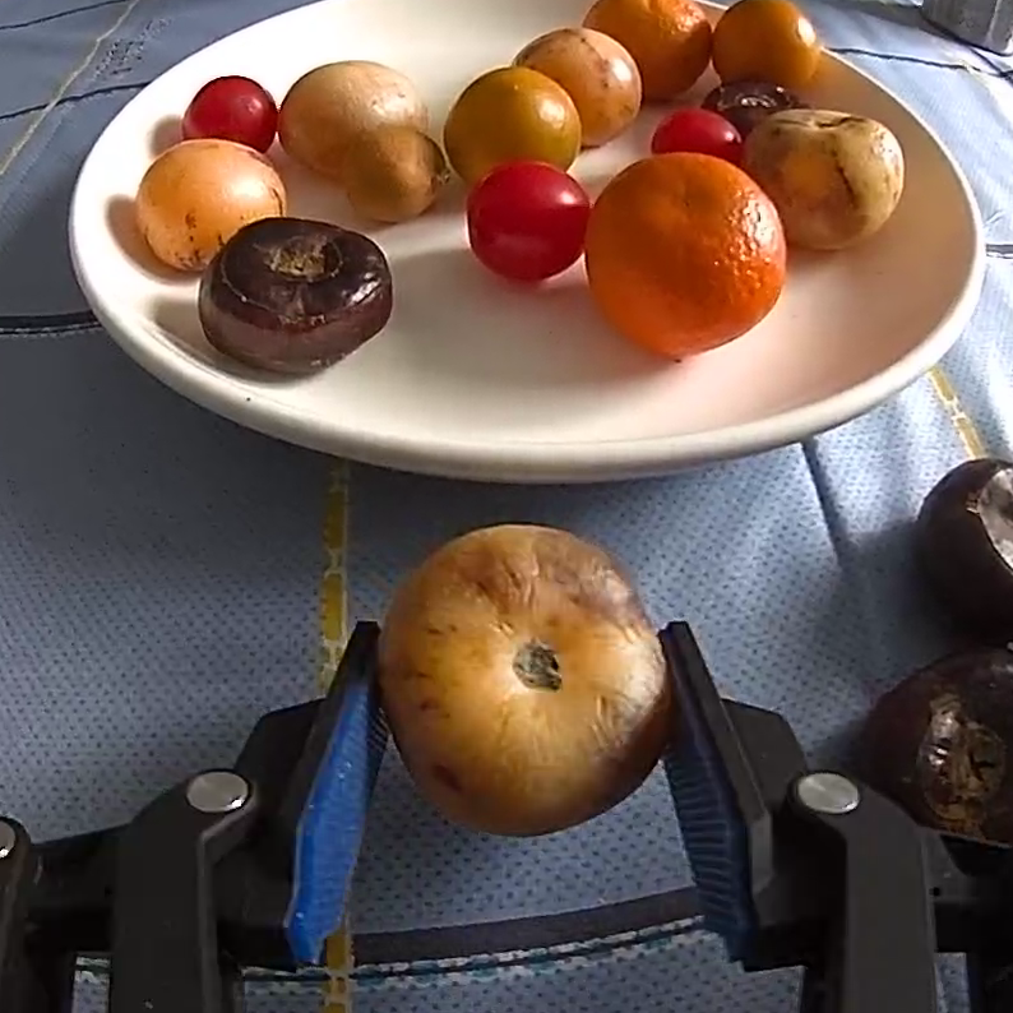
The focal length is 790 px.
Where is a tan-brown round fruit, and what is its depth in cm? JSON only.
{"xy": [527, 702], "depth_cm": 9.7}
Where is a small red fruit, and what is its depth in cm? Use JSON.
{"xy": [229, 109], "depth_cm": 20.9}
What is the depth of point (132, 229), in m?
0.186
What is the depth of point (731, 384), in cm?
17.4
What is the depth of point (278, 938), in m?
0.062
